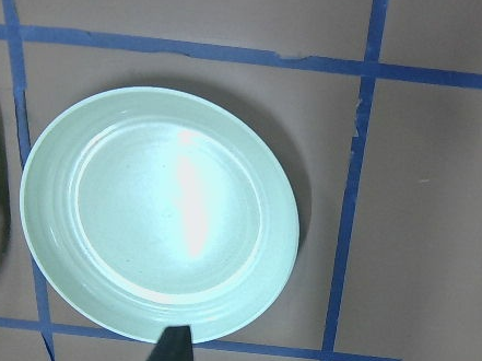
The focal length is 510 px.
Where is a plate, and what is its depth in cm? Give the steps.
Location: (160, 208)
Edge pixels: (21, 214), (296, 214)
Size in pixels = 296 - 21 = 275 px
Physical size ~ 19.4 cm
Depth = focal length * physical size / size in pixels = 510 * 19.4 / 275 = 36.0 cm
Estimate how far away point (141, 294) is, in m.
0.40
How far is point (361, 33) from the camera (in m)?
0.33
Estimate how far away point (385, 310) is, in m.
0.41
